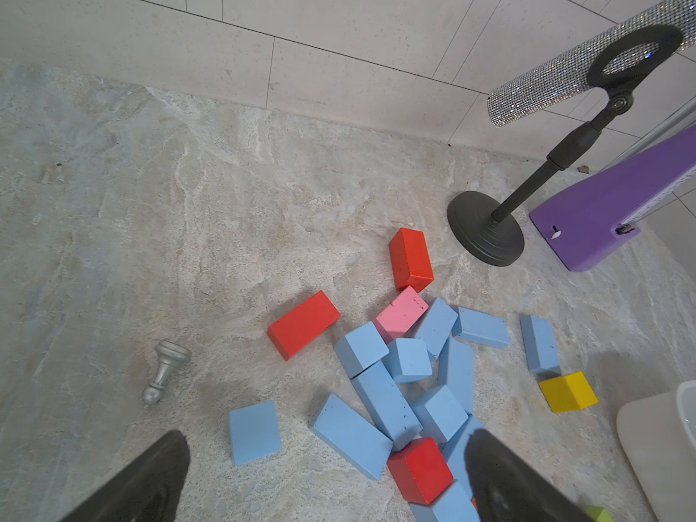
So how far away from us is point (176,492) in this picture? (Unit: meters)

roughly 0.081 meters

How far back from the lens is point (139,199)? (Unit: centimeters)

roughly 25.5 centimeters

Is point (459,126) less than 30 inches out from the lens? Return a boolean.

true

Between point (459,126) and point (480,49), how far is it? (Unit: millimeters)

roughly 108 millimeters

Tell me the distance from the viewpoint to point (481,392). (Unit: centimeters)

roughly 28.4 centimeters

